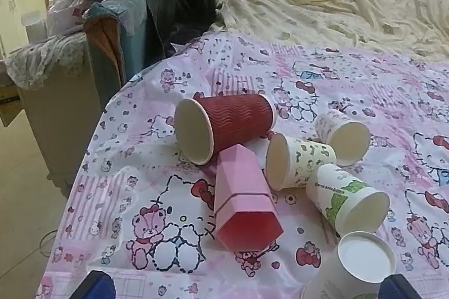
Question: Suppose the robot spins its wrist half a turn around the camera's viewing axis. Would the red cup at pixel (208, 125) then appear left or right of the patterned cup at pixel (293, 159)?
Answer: right

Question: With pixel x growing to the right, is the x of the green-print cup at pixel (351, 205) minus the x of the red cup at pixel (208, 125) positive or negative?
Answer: positive

